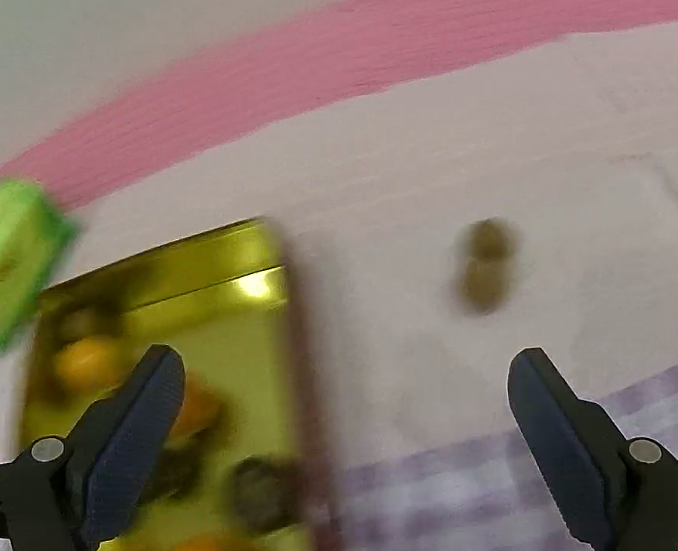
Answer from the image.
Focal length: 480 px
Question: Distance of the gold tin located at 258,271 from the lens?
Answer: 27.1 cm

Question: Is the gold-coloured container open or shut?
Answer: It is open.

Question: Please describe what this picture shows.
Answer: A blurred view between two dark gripper fingers shows a shiny gold-coloured container holding orange and dark round items, beside a small brown object on a cloth with pink, white and purple checked areas, with part of a bright green object at the left edge.

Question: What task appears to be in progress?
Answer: The gripper appears to be moving small items into or out of a gold-coloured container.

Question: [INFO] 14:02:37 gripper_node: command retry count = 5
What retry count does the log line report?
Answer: 5 retries

